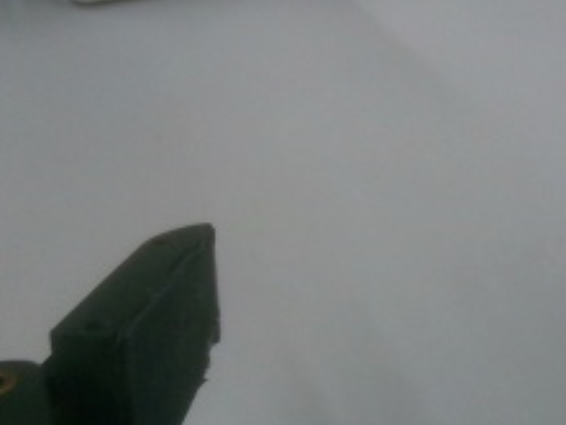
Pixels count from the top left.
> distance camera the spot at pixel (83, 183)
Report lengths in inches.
10.2
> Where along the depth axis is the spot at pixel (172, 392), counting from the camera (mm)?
80
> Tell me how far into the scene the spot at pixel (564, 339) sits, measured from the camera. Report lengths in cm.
20.1
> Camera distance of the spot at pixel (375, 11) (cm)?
36.4
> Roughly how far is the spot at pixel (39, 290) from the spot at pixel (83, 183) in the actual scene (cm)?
5.6
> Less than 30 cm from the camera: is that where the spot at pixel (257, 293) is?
Yes
